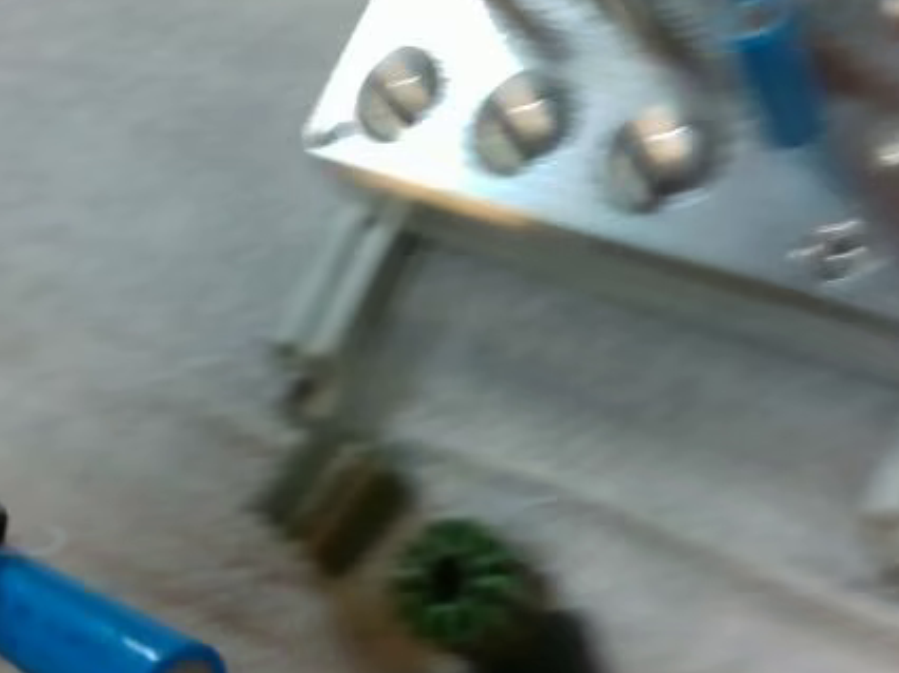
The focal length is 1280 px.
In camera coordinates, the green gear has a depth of 38 centimeters.
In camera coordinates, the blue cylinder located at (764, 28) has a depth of 33 centimeters.
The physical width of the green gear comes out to 4 centimeters.
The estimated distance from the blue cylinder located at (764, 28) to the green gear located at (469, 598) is 18 centimeters.
